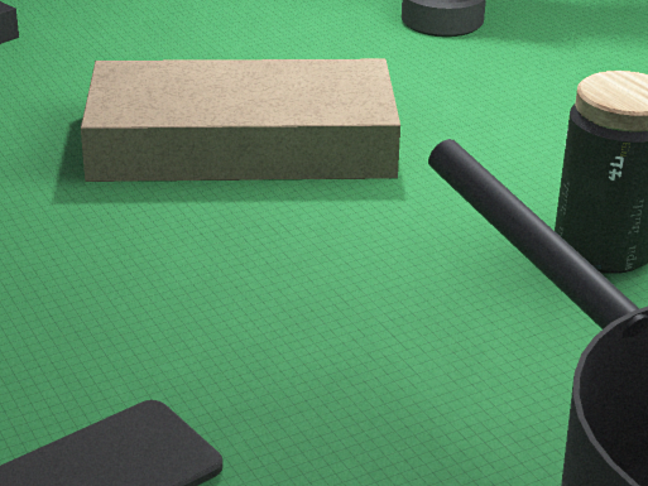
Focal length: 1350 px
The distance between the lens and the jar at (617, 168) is 36 inches.
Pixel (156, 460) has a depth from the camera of 30 inches.
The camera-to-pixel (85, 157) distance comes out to 41 inches.
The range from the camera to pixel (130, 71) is 44 inches.
